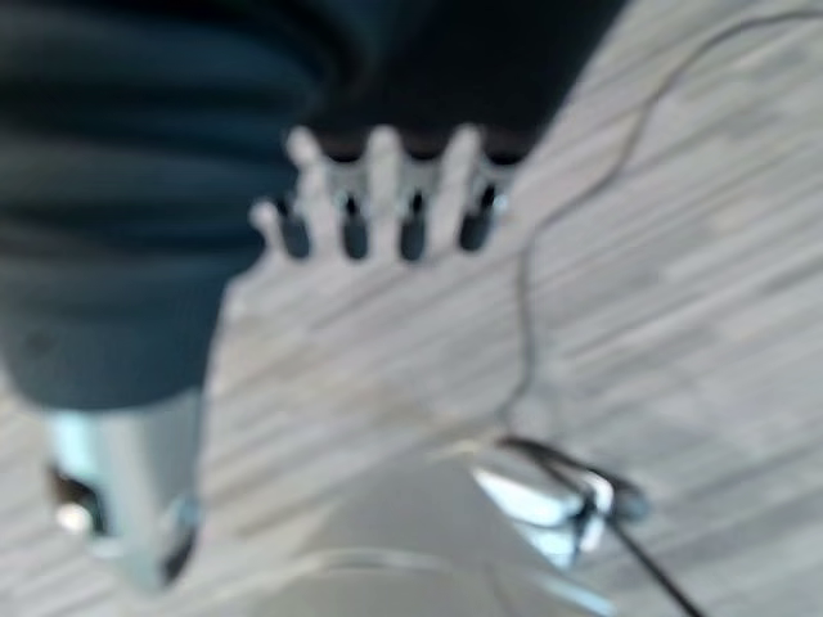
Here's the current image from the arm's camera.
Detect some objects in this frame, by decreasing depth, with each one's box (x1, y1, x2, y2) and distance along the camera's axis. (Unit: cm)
shiny silver metal part: [323, 156, 370, 217], 14.4 cm
shiny silver metal part: [396, 152, 442, 217], 14.0 cm
shiny silver metal part: [468, 152, 521, 217], 12.9 cm
shiny silver metal part: [45, 391, 202, 593], 12.1 cm

